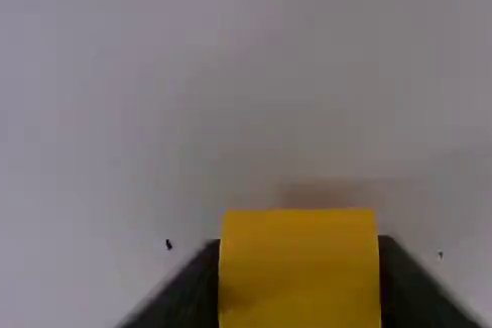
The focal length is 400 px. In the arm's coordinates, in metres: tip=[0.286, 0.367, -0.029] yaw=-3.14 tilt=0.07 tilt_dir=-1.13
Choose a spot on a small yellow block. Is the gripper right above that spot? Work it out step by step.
Small yellow block: pixel (298, 283)
Where the gripper would land: (302, 259)
Offset right in the image ≈ 0.000 m
Offset up in the image ≈ 0.010 m, ignoring height (the point only appears below the landing spot because of the viewpoint)
Image right, in the arm's axes = (cos(yaw), sin(yaw)) = (cos(-3.14), sin(-3.14)) = (-1.000, -0.002)
Image up, in the arm's axes = (-sin(yaw), cos(yaw)) = (0.002, -1.000)
Move = offset right * image right + offset up * image up = 0.000 * (-1.000, -0.002) + 0.010 * (0.002, -1.000) = (0.000, -0.010) m
New position = tip + move = (0.286, 0.367) + (0.000, -0.010) = (0.286, 0.357) m
Distance to move = sqrt(0.000^2 + (-0.010)^2) = 0.010 m
Lined up (within 0.02 m)? 0.010 < 0.02, so yes
